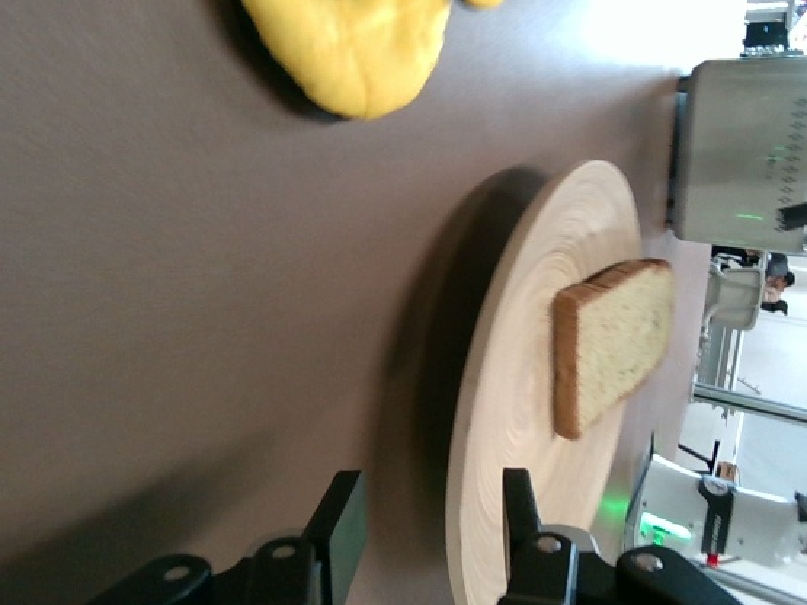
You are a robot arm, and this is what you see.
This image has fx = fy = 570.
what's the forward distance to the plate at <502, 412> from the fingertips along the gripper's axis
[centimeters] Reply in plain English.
The axial distance from the jaws to the plate at <502, 412> is 15.5 centimeters.
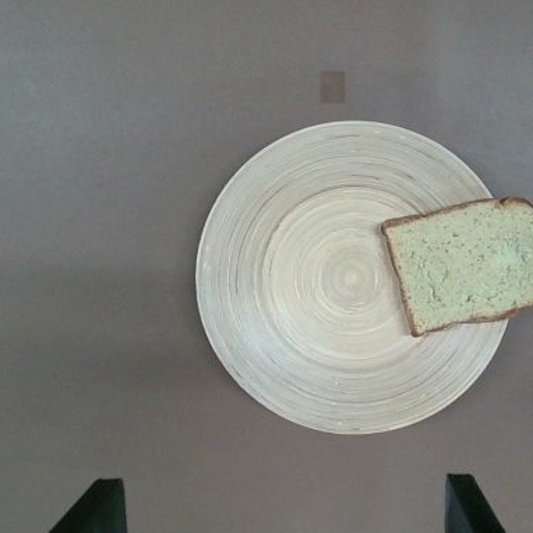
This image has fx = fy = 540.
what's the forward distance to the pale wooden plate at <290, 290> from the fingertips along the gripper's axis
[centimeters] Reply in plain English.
The axial distance from the jaws to the pale wooden plate at <290, 290> is 38.3 centimeters.
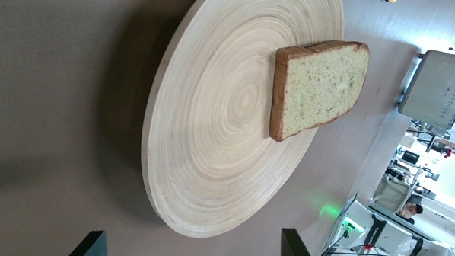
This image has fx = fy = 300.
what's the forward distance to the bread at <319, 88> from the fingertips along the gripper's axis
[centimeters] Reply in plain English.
The axial distance from the jaws to the bread at <319, 88> is 20.6 centimeters.
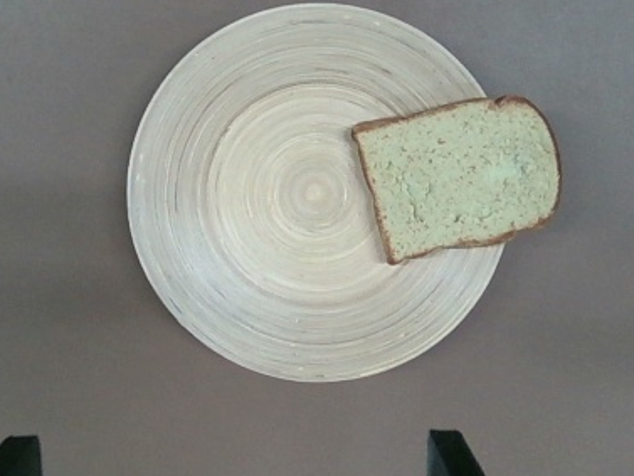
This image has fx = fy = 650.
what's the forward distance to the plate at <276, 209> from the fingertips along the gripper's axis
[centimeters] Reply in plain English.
The axial distance from the jaws to the plate at <276, 209> is 38.3 centimeters.
